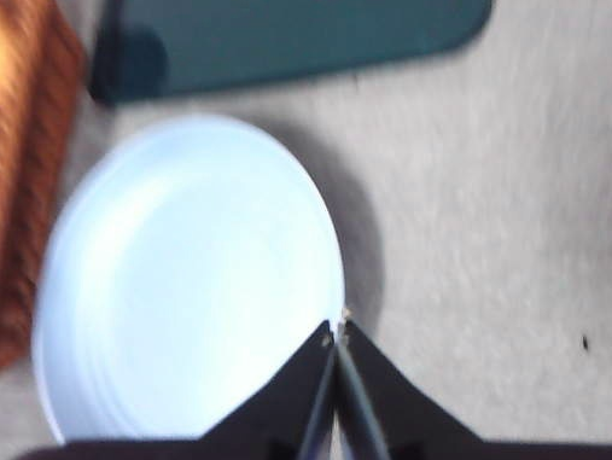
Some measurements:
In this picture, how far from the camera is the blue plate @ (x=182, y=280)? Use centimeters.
30.7 centimeters
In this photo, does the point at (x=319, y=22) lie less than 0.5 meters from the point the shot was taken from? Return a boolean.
true
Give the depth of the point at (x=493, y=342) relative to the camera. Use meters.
0.227 meters
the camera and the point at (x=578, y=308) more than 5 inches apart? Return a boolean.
true
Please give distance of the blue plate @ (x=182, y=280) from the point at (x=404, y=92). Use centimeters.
15.7 centimeters
